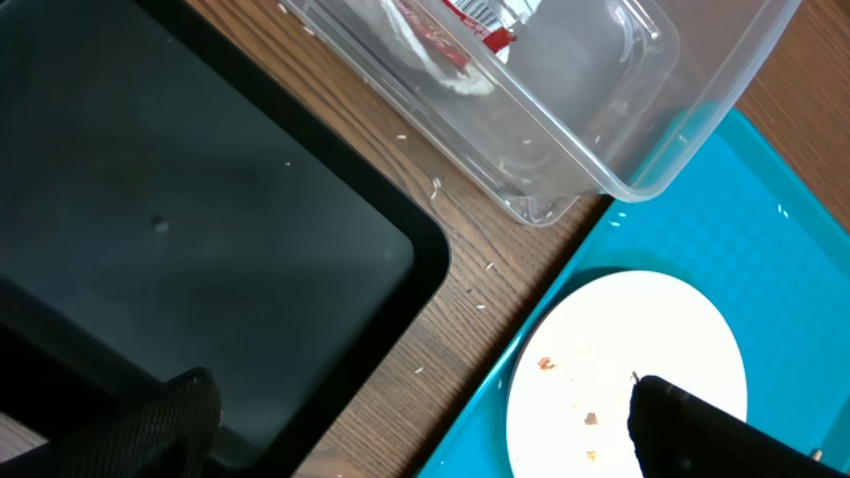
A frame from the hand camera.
Tell me the distance between the camera and the white plate near (635, 324).
A) 29.9 cm
B) 47.5 cm
C) 11.8 cm
D) 18.8 cm

A

How much farther forward along the gripper's axis is the black tray near (217, 247) than the fingertips?
A) 4.4 cm
B) 6.5 cm
C) 14.2 cm
D) 9.6 cm

C

Lateral offset, tool tip to the black tray near (217, 247)?
A) left 11.6 cm
B) right 11.6 cm

A

L/R offset to the white plate near (635, 324) from the tips?
A) right 14.6 cm
B) left 14.6 cm

A

